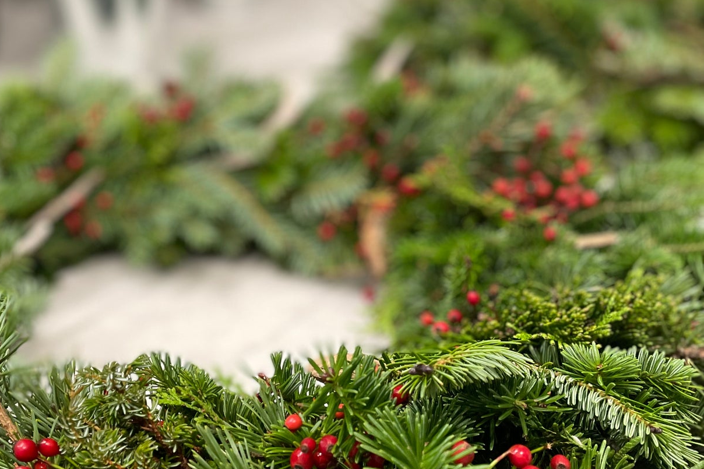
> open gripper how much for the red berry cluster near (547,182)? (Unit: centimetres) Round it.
6 cm
